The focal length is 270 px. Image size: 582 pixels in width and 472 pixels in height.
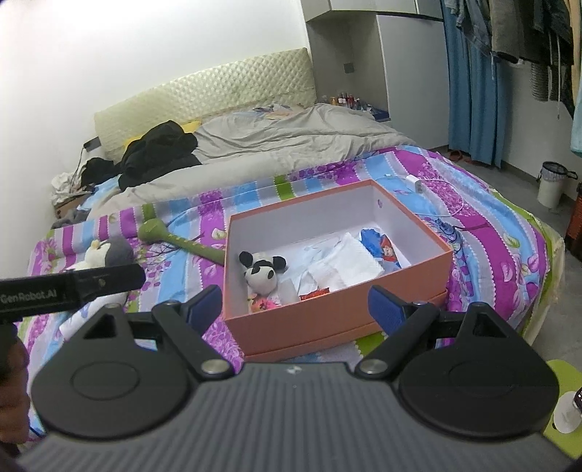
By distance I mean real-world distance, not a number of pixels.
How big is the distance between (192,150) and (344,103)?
4.568ft

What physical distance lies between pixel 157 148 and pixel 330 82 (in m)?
1.597

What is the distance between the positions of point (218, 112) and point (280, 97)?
1.662 feet

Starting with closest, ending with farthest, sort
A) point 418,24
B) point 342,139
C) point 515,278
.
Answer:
point 515,278 < point 342,139 < point 418,24

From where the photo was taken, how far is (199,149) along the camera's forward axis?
123.9cm

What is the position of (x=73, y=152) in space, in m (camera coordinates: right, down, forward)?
(-1.929, -0.618, 1.701)

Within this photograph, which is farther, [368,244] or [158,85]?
[158,85]

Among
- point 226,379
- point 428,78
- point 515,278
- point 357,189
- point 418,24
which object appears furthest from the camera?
point 428,78

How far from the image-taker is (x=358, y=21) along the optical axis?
1681 mm

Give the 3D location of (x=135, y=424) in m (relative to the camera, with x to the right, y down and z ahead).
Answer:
(-0.030, 0.037, 0.033)

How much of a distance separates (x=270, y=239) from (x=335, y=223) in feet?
0.517

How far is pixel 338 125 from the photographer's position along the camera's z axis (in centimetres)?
121.1

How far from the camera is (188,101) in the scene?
1.836 metres

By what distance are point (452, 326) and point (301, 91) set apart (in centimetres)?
224.1

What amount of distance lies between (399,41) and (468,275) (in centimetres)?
198.8

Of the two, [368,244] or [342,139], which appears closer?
[368,244]

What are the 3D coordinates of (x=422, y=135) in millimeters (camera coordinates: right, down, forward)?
(1124, -775, 2112)

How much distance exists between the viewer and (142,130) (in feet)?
5.902

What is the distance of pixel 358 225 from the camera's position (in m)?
0.656

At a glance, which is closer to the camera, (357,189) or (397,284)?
(397,284)

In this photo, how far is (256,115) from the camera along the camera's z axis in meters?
1.362

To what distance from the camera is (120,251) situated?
0.633 metres

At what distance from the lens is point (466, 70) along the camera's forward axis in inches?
67.13
